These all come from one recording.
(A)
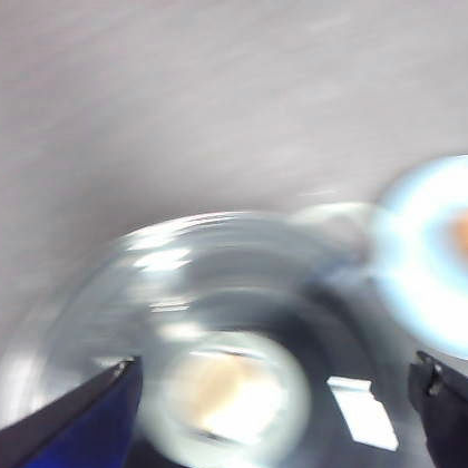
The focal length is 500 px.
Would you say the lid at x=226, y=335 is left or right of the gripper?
Left.
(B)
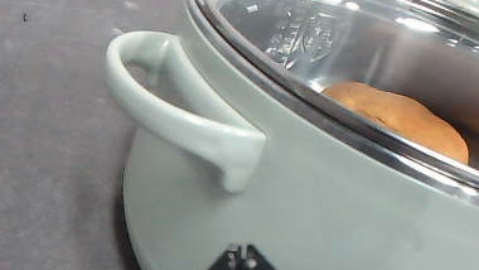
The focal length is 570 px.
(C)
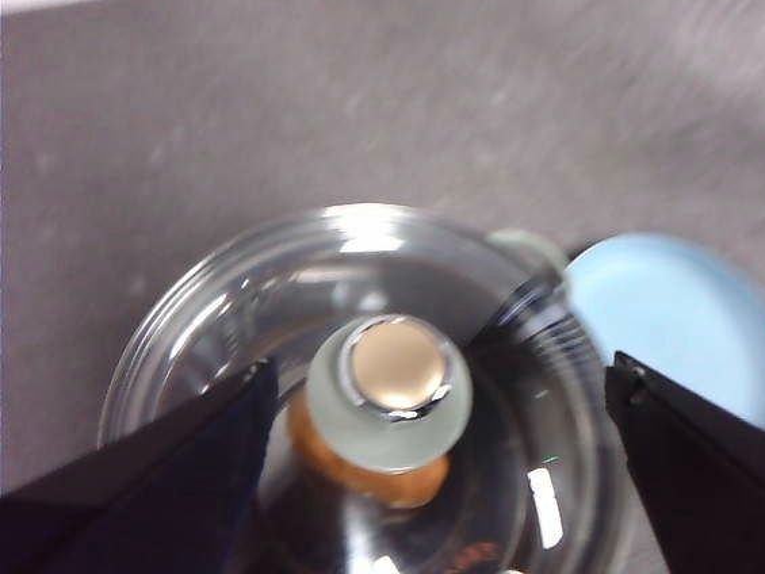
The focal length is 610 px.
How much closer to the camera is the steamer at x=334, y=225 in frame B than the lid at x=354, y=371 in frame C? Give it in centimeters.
6.9 centimetres.
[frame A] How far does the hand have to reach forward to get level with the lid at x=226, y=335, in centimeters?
12.1 centimetres.
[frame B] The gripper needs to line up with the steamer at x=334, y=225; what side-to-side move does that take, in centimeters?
Right by 2.9 centimetres.
